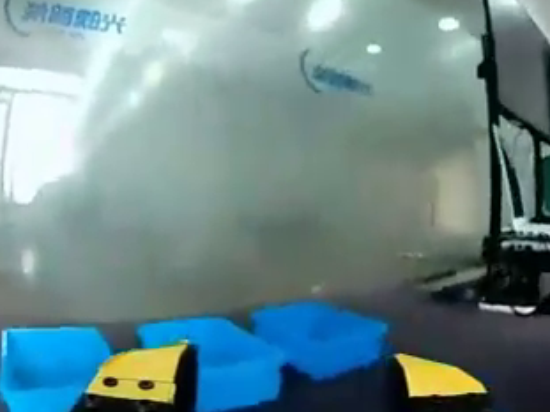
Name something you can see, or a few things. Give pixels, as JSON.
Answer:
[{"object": "frosted glass wall", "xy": [216, 99]}]

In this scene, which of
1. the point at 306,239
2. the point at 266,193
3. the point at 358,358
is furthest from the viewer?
the point at 306,239

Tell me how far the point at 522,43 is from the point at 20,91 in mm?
1114

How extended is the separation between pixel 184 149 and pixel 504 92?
651 mm

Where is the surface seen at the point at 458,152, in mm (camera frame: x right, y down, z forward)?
(664, -189, 1237)

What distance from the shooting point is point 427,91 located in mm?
1120

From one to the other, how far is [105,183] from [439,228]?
3.332ft

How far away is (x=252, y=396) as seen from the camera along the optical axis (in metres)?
0.34

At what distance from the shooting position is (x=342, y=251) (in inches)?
35.44

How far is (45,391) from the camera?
0.743 ft

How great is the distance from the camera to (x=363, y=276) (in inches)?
37.28

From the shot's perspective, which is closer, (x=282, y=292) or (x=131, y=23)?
(x=131, y=23)

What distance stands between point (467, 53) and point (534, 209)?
2.330ft

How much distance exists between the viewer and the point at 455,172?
122.0 centimetres

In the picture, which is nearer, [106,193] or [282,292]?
[106,193]

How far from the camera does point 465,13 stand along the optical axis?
1342mm

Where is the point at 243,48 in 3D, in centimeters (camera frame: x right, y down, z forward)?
(-6.9, -32.4, 72.8)

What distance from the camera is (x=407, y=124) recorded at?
1.05m
